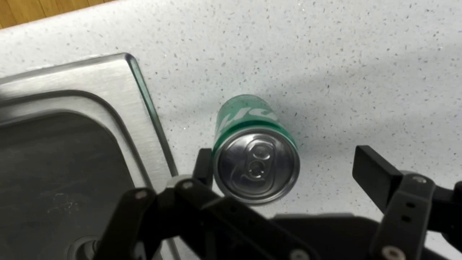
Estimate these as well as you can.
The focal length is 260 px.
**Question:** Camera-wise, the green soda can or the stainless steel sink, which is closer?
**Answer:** The green soda can

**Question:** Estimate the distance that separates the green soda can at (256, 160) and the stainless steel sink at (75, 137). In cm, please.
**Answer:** 21.7 cm

